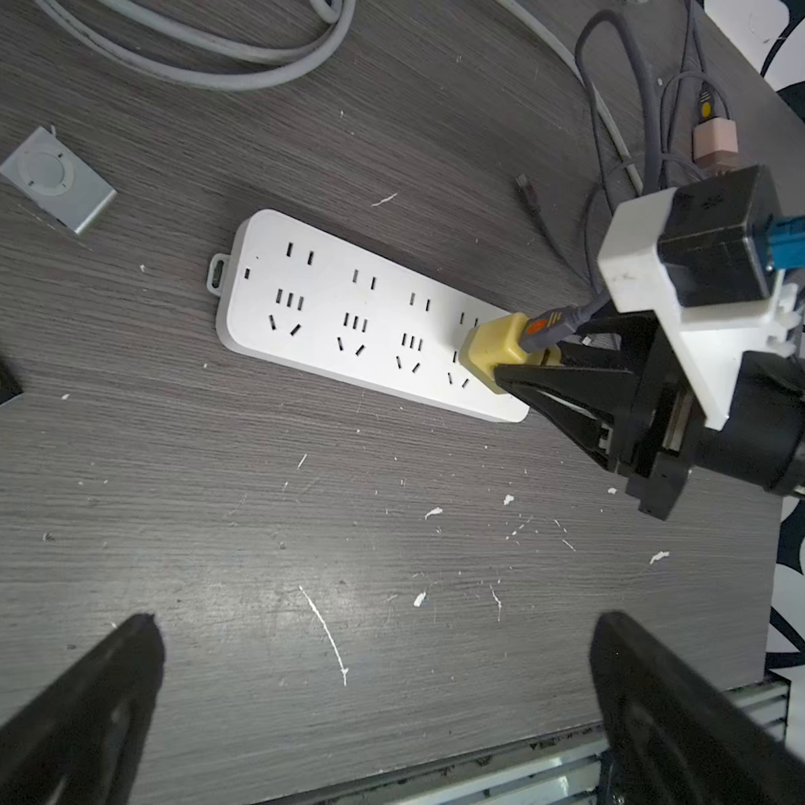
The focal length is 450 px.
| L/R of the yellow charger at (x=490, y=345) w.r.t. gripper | Right |
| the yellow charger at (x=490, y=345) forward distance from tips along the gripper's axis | 7.1 inches |
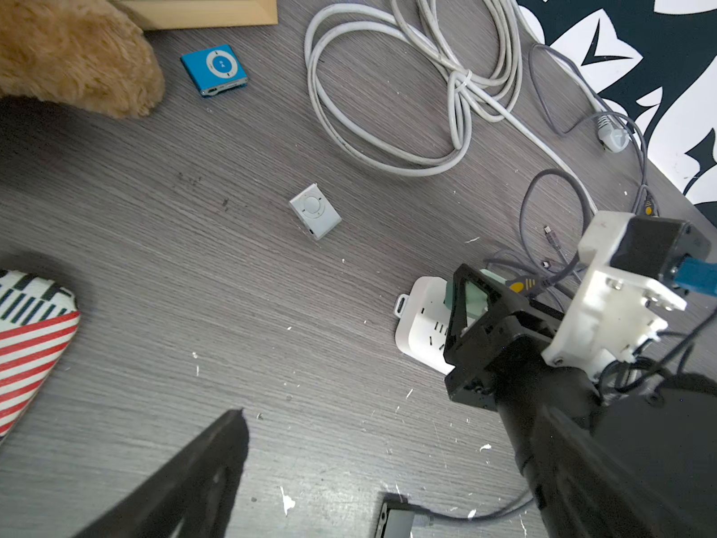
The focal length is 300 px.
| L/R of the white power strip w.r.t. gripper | Right |
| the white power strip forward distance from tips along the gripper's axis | 5.9 inches |
